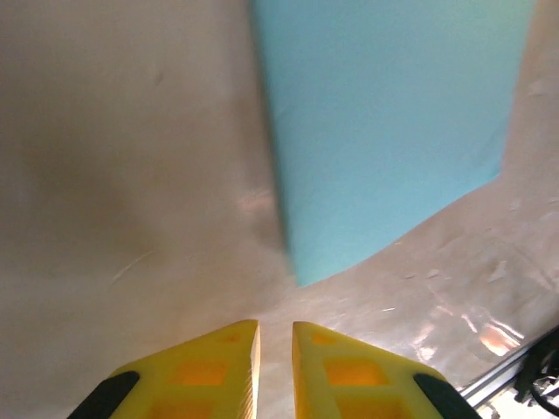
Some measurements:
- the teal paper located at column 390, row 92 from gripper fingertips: 74 millimetres.
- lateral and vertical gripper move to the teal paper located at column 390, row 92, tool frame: Right 31 millimetres, up 61 millimetres.
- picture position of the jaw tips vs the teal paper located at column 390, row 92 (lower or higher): Lower.
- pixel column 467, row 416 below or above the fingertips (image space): Below.
